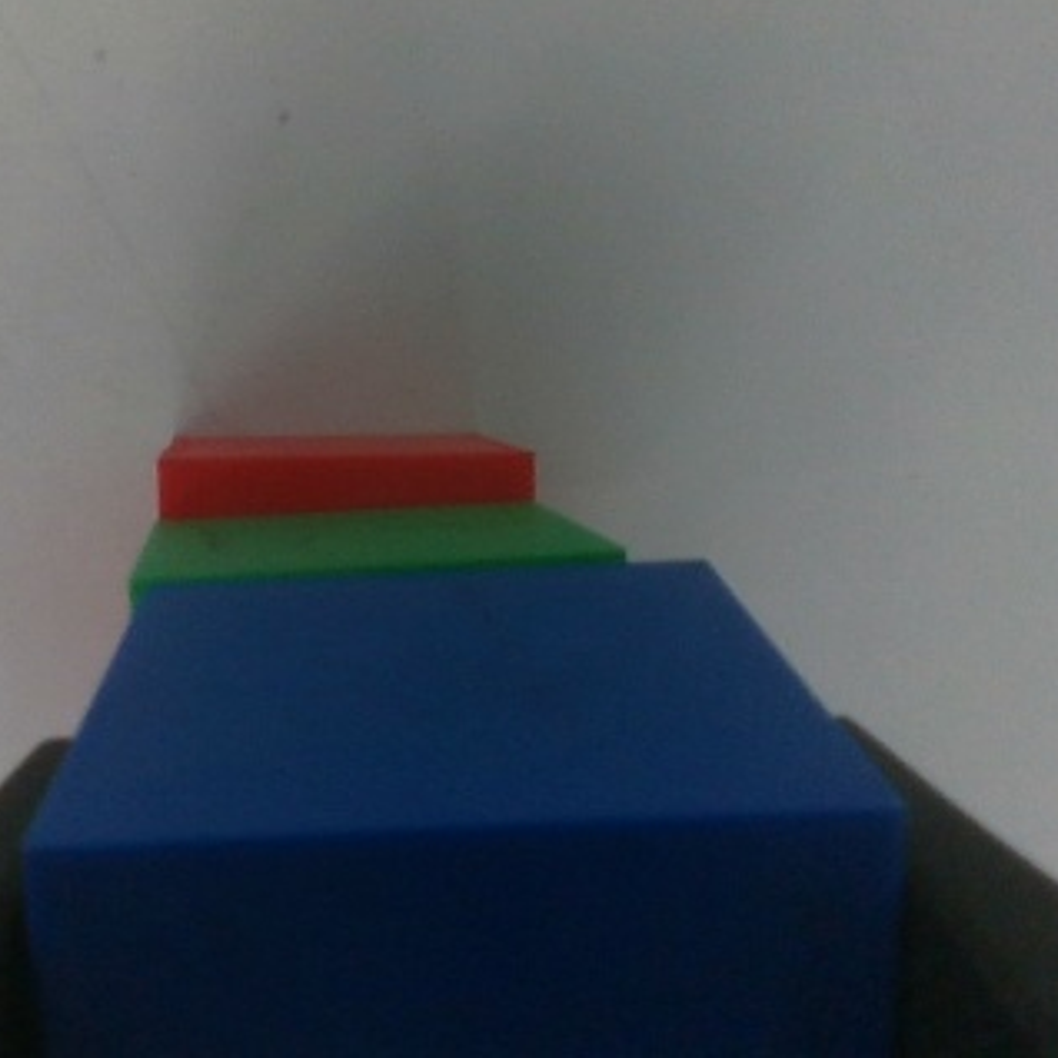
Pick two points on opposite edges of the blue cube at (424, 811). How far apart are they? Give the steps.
Physical size ≈ 5.6 cm
Edges: (37, 816), (899, 807)
Size in the image = sqrt((899 - 37)^2 + (816 - 807)^2) = 862 px
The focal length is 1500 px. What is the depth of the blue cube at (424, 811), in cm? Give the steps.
Distance = focal length * physical size / size in the image = 1500 * 5.6 / 862 = 9.7 cm
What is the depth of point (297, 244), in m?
0.239
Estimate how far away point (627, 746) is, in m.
0.104
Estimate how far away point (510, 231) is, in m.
0.242
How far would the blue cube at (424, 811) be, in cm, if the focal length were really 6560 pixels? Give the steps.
Distance = focal length * physical size / size in the image = 6560 * 5.6 / 862 = 42.6 cm
